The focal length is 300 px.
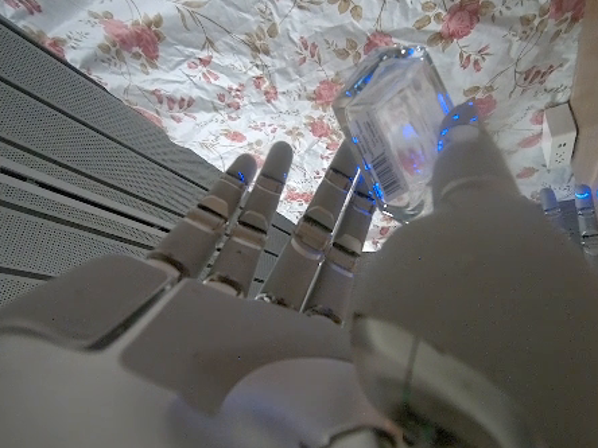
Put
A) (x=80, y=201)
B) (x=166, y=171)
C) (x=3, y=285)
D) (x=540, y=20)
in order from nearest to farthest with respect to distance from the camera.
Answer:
1. (x=540, y=20)
2. (x=3, y=285)
3. (x=80, y=201)
4. (x=166, y=171)

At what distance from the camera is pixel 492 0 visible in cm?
44.4

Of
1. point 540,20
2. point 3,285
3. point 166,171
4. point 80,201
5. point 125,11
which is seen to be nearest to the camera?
point 540,20

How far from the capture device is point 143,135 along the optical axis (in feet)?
4.851

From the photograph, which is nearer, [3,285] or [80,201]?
[3,285]

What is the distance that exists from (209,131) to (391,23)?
1.443ft

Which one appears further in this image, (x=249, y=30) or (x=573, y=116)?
(x=573, y=116)

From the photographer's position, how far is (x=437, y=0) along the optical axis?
44.7 centimetres

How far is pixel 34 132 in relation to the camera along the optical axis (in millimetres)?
1174

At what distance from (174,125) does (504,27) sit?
2.169ft

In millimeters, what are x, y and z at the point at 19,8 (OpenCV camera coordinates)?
(-466, -334, 532)

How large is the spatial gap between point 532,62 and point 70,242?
4.905ft

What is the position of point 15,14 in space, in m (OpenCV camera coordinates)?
(-0.480, -0.330, 0.540)

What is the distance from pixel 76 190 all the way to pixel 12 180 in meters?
0.180

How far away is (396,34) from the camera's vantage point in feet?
1.625

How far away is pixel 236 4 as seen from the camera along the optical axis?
0.492 metres

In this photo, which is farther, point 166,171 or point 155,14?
point 166,171

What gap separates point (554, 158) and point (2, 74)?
1755 mm

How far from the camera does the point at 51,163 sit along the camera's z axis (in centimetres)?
119.8

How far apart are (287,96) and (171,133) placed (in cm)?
30.8

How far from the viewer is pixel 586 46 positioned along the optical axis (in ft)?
1.570

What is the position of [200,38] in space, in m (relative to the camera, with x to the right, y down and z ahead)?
(-0.172, -0.301, 0.542)

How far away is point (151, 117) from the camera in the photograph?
699 mm
